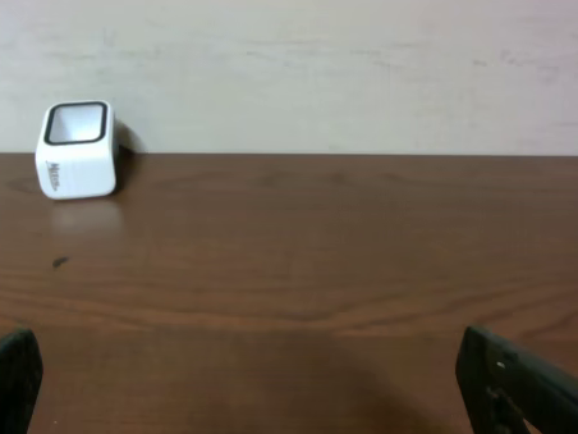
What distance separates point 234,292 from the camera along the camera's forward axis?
356 mm

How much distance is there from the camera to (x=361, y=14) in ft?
1.729

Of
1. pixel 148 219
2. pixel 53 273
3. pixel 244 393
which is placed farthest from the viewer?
pixel 148 219

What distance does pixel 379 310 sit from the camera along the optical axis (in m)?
0.348

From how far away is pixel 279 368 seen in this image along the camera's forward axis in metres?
0.293

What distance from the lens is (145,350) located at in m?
0.297

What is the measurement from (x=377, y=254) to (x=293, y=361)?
15.7 cm

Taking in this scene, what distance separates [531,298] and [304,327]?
19.5 centimetres

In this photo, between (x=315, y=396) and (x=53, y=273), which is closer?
(x=315, y=396)

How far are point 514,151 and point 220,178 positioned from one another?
0.429 m

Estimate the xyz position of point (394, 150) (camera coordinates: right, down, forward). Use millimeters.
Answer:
(152, -97, 625)

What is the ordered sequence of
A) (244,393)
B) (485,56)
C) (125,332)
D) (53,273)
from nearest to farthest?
(244,393), (125,332), (53,273), (485,56)

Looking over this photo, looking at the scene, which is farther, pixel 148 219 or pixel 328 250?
pixel 148 219

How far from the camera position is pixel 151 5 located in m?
0.505

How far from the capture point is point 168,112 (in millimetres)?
575

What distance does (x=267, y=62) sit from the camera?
1.804 ft

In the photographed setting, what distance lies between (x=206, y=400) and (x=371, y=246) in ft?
0.741

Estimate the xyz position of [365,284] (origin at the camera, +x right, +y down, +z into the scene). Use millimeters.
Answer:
(65, 59, 374)

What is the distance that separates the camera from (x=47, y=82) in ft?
1.786

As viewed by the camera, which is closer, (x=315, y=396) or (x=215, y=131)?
(x=315, y=396)

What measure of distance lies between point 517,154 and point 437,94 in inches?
6.26

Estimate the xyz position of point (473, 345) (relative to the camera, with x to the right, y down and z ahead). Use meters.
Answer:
(0.040, 0.028, 0.095)

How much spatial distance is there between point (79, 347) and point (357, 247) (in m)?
0.264
